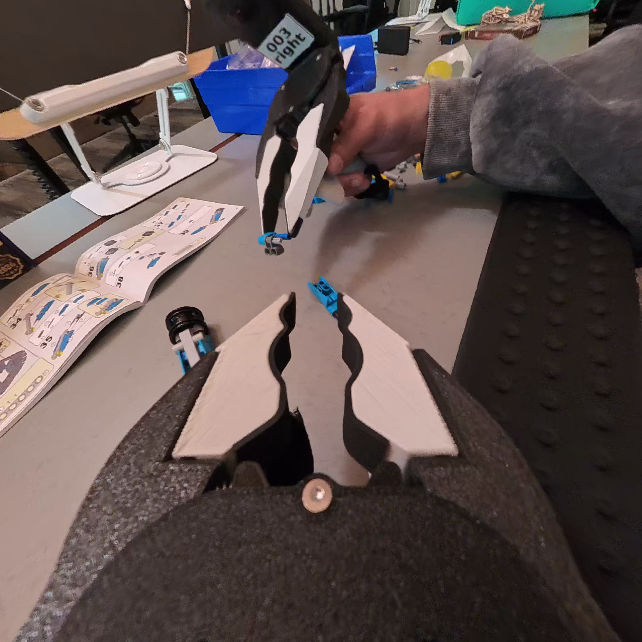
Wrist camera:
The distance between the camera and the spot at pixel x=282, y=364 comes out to 4.1 in.
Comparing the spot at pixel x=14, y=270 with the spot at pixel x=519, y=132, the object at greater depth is the spot at pixel x=14, y=270.
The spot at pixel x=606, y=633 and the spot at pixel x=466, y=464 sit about 1.1 in from each other.
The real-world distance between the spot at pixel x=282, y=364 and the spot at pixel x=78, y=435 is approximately 8.0 in.
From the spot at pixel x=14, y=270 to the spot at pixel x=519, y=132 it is 22.2 in.
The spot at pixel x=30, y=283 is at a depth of 12.9 in.
